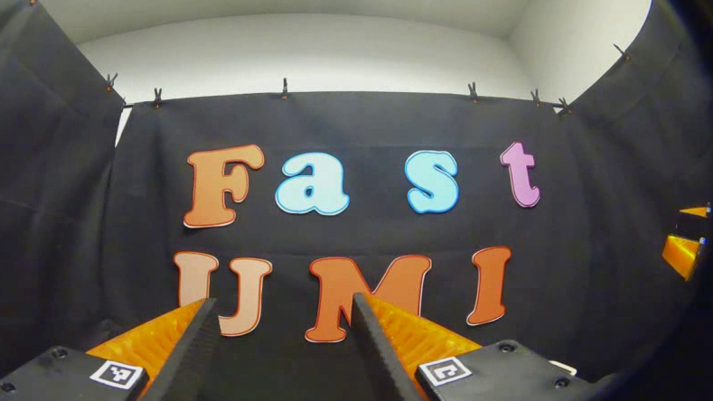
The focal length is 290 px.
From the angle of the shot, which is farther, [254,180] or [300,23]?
[300,23]

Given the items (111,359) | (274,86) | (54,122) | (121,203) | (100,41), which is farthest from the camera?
(100,41)

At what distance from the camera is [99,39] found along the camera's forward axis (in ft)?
3.833

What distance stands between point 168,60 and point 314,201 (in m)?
1.474

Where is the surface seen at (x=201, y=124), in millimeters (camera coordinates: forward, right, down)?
(760, -475, -267)

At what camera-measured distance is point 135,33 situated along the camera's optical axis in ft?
4.037

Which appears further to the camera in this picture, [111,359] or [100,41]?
[100,41]

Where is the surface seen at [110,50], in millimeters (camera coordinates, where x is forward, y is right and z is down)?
(1163, -1652, -1192)

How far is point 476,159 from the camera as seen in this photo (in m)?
0.802

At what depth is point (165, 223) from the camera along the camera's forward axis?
66.4cm

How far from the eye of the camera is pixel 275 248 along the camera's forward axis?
2.216 feet

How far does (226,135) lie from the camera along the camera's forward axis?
2.473 ft

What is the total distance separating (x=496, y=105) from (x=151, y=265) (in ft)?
4.075

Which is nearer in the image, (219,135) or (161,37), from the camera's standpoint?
(219,135)

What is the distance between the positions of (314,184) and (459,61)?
4.903 feet

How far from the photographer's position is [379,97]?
84.1 centimetres

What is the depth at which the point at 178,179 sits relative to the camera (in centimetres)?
69.8

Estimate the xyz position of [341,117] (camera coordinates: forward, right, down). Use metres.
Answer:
(0.803, -0.038, -0.272)

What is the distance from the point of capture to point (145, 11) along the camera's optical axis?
116.5 centimetres

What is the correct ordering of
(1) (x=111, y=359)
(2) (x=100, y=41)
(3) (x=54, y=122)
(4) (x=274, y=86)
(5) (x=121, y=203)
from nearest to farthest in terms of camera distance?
(1) (x=111, y=359) < (3) (x=54, y=122) < (5) (x=121, y=203) < (4) (x=274, y=86) < (2) (x=100, y=41)

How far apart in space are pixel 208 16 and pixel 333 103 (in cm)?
158.3

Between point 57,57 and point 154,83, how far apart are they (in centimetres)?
97.5

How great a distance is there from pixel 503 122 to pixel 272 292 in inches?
36.08
